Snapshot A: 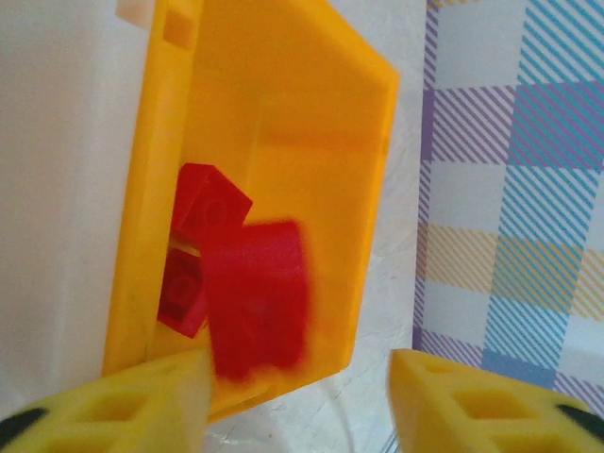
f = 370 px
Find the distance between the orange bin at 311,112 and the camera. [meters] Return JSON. {"value_m": 0.179}
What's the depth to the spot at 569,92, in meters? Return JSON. {"value_m": 0.374}
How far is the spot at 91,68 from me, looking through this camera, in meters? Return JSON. {"value_m": 0.067}
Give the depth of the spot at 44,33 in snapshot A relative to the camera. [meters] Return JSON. {"value_m": 0.070}
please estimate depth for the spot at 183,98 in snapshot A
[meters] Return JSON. {"value_m": 0.083}
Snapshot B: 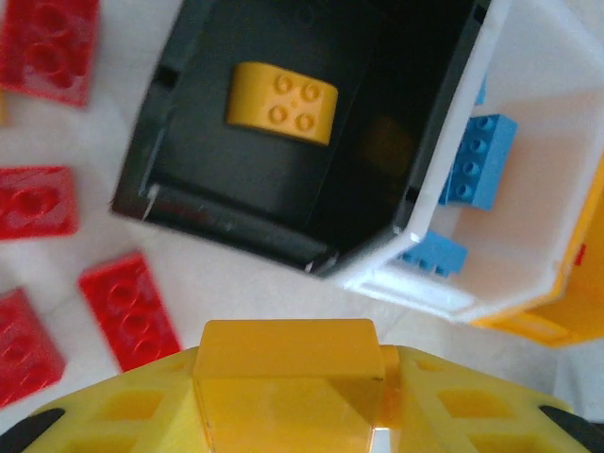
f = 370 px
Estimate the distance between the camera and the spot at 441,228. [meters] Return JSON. {"value_m": 0.282}
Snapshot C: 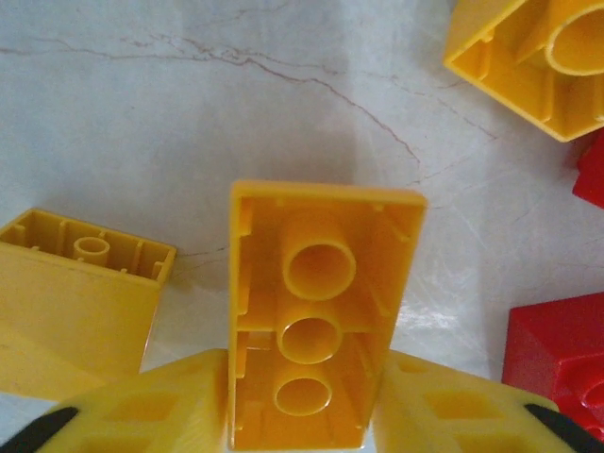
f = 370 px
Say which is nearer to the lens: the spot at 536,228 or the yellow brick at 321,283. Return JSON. {"value": "yellow brick at 321,283"}
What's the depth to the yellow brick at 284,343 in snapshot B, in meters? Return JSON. {"value_m": 0.077}
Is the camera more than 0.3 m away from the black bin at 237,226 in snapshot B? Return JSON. {"value": false}
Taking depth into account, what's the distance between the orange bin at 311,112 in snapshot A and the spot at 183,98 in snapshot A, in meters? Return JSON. {"value_m": 0.105}
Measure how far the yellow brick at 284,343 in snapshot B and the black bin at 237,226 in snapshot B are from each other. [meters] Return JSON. {"value_m": 0.109}
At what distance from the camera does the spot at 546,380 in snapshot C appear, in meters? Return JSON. {"value_m": 0.092}
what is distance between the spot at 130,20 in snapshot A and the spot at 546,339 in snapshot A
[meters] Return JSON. {"value_m": 0.558}
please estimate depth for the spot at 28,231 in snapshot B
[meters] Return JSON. {"value_m": 0.161}
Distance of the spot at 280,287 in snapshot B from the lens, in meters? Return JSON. {"value_m": 0.239}
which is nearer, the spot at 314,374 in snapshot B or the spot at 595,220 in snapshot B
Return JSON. {"value": "spot at 314,374 in snapshot B"}
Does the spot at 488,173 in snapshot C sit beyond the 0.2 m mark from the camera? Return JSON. {"value": false}
